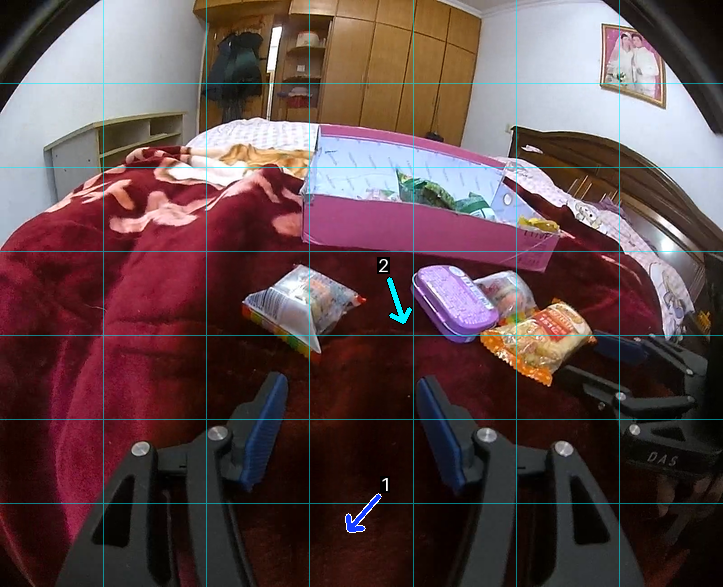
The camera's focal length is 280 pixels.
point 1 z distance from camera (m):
0.074
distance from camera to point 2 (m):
0.164
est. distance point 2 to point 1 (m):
0.118
